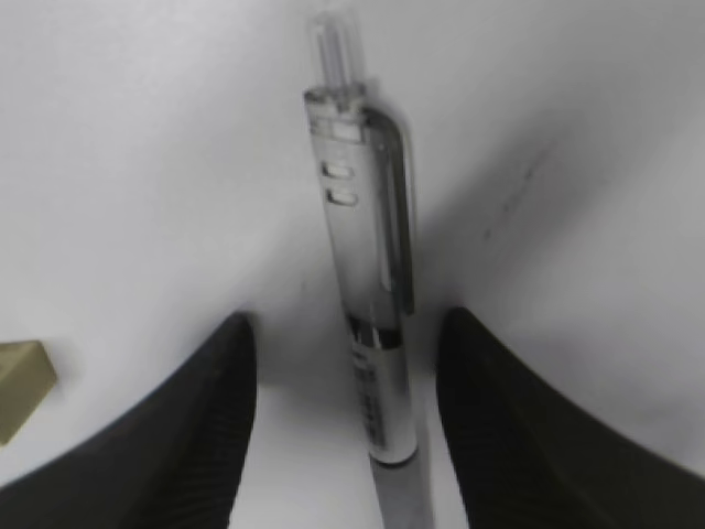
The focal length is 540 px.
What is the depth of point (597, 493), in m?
0.060
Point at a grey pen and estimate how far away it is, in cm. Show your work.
Position in the image: (358, 143)
Edge pixels: (331, 244), (409, 230)
Span in pixels = √((409 − 331)² + (244 − 230)²) = 79 px
True span ≈ 1.5 cm
Depth = focal length × true span ÷ span in pixels = 540 × 1.5 ÷ 79 = 10.3 cm
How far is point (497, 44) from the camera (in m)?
0.088
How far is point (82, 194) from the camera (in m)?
0.103
